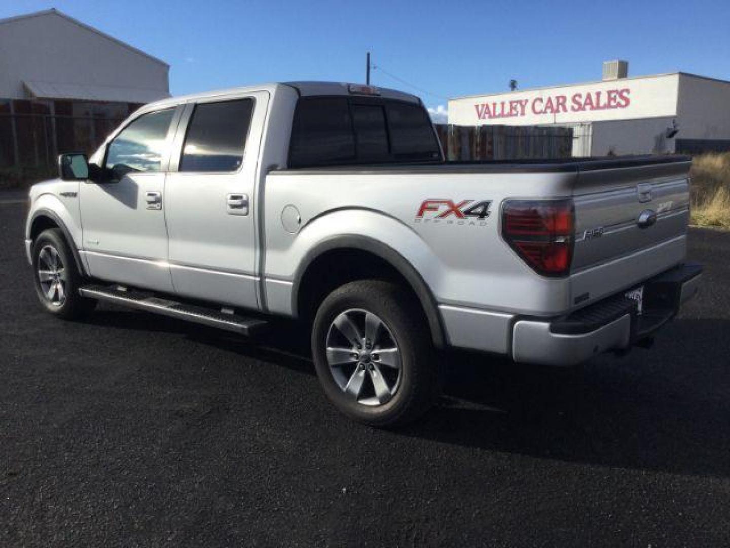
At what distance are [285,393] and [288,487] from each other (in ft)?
3.99

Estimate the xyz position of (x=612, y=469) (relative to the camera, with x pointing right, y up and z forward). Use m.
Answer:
(1.25, -0.98, 3.41)

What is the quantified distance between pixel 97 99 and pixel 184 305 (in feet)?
96.6

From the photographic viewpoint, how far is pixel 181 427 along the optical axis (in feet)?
12.8

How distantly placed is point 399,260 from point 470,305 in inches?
18.2

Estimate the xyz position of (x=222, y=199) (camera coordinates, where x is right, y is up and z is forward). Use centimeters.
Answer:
(-94, 49, 446)

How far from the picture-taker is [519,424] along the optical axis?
13.0 feet

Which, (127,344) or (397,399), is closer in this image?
(397,399)

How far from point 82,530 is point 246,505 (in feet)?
2.30

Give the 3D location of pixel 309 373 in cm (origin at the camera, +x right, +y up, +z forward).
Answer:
(-40, -71, 483)

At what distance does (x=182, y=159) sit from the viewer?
4.86m

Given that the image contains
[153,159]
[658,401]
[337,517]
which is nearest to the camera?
[337,517]

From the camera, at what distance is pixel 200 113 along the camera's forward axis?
4.88 m

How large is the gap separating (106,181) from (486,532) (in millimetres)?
4025

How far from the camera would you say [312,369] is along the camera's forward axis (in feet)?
16.1

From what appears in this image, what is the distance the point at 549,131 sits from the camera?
25516 mm

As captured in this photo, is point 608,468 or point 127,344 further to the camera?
point 127,344

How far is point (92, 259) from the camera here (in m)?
5.66

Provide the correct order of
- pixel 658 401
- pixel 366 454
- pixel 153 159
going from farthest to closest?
1. pixel 153 159
2. pixel 658 401
3. pixel 366 454

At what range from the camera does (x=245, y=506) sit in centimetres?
309

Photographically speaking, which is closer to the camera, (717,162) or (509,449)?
(509,449)

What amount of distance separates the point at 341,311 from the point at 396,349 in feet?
1.42

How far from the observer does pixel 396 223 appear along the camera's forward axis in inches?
142
